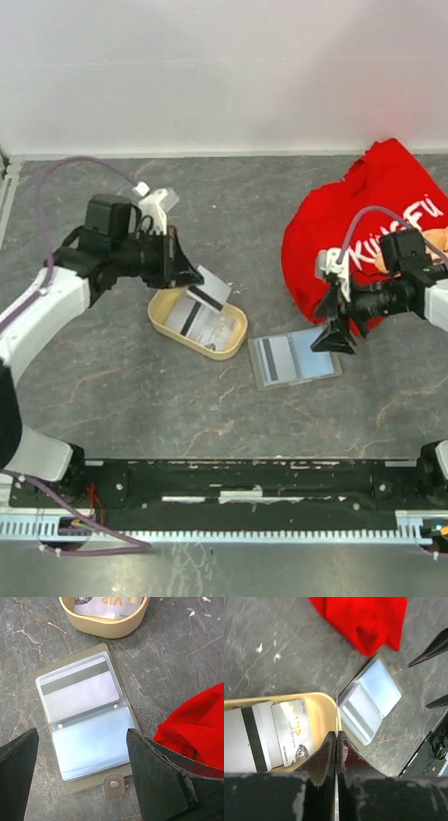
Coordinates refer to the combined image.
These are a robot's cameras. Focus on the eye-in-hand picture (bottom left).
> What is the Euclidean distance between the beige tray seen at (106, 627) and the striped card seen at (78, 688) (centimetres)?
7.5 centimetres
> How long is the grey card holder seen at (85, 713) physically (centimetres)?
17.0 centimetres
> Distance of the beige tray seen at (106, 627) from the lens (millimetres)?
224 millimetres
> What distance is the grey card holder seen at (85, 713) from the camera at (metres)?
0.239 metres
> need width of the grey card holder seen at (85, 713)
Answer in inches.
4.0 inches
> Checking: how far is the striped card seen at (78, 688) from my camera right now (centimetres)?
24.0 centimetres
